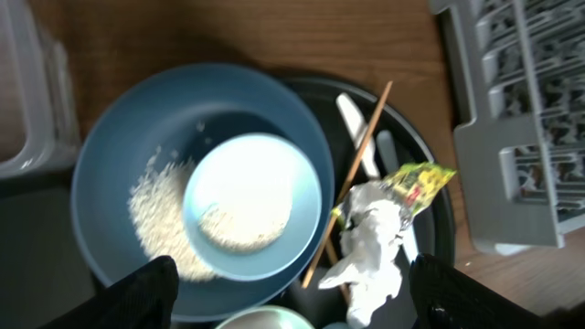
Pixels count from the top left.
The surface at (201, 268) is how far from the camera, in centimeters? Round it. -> 27 centimeters, roughly.
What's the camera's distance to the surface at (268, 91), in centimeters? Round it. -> Looks like 26 centimeters.
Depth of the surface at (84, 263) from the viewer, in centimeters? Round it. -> Around 25 centimeters.
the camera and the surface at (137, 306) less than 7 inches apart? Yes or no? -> yes
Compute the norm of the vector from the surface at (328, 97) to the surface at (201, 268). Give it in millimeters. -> Estimated: 217 millimeters.
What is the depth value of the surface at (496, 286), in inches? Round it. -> I'd estimate 16 inches.
